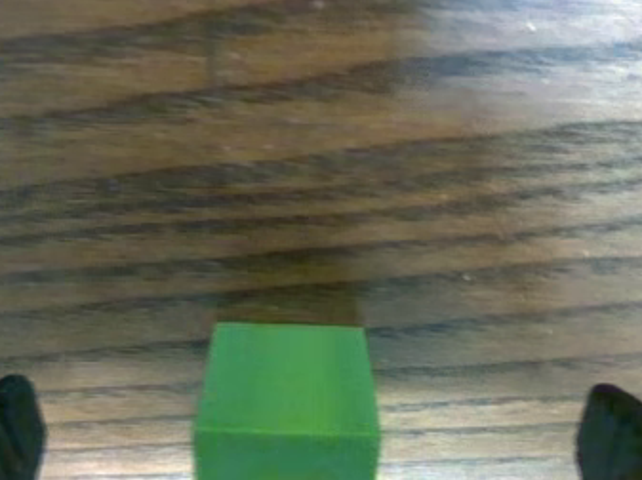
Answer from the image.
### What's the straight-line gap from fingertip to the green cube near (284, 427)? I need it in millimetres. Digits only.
16

